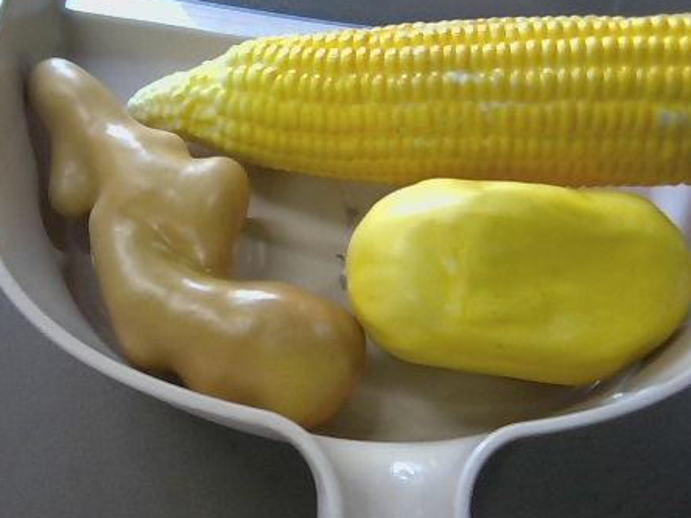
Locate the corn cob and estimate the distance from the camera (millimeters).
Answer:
(494, 92), 190 millimeters

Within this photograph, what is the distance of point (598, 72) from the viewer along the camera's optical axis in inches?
7.31

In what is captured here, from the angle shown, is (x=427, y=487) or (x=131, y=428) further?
(x=131, y=428)

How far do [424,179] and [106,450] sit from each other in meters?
0.127

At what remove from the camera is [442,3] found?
33.3 centimetres

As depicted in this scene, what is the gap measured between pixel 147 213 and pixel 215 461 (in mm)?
84

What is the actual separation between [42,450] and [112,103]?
106 mm

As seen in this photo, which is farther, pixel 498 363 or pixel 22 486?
pixel 22 486

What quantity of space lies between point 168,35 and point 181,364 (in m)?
0.124

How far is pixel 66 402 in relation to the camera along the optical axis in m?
0.224

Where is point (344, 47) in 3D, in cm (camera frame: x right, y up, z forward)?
(0.0, 6.0, 20.9)

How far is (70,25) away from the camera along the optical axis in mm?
241

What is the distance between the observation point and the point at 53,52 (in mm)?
235

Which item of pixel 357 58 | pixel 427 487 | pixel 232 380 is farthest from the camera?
pixel 357 58

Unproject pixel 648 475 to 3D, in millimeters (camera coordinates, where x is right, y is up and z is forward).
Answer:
(113, -81, 266)

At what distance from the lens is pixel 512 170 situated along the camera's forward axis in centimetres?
19.8

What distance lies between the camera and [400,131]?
20.5 centimetres

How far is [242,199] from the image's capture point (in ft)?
0.663
